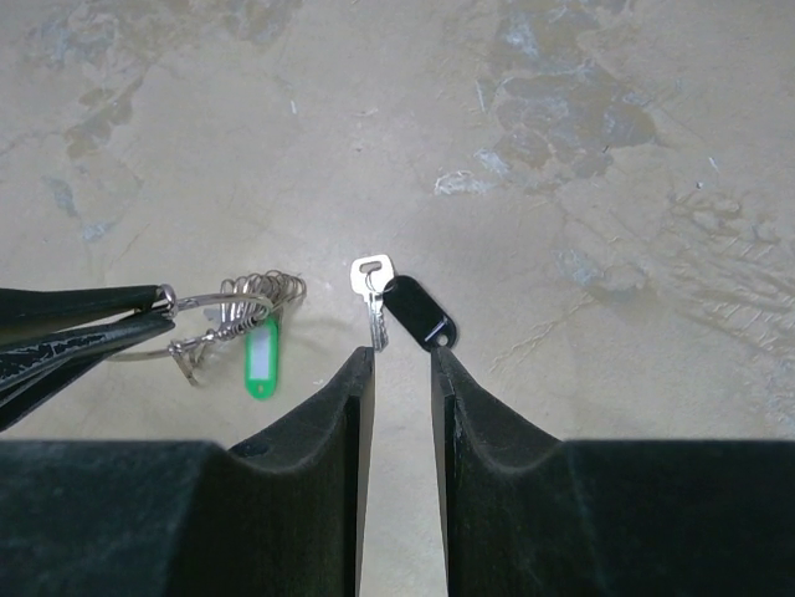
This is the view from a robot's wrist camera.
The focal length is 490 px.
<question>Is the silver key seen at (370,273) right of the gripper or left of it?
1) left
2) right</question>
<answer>1) left</answer>
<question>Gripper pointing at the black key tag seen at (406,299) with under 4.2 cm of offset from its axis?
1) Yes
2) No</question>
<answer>2) No</answer>
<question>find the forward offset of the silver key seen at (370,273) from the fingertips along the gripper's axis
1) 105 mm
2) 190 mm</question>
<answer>1) 105 mm</answer>
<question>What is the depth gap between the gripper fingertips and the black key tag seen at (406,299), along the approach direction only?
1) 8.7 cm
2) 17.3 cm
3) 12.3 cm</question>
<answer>1) 8.7 cm</answer>
